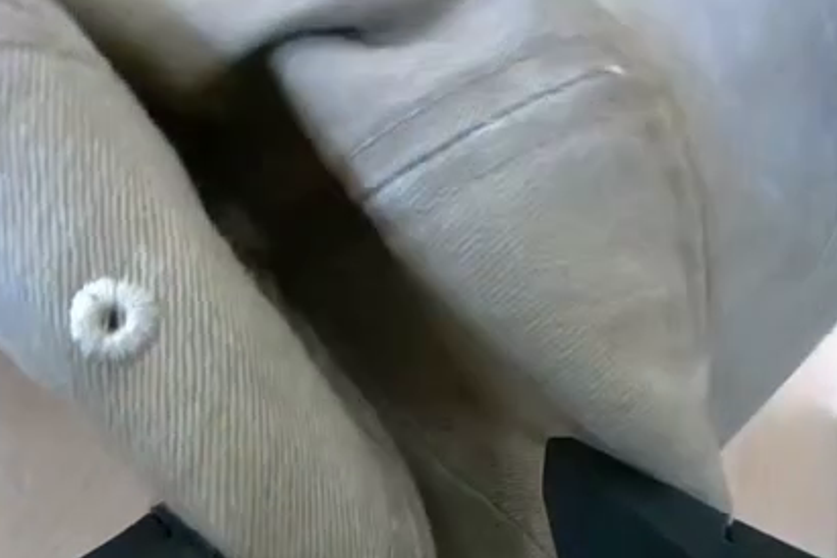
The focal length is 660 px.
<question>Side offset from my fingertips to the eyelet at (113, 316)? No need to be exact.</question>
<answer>left: 4 centimeters</answer>
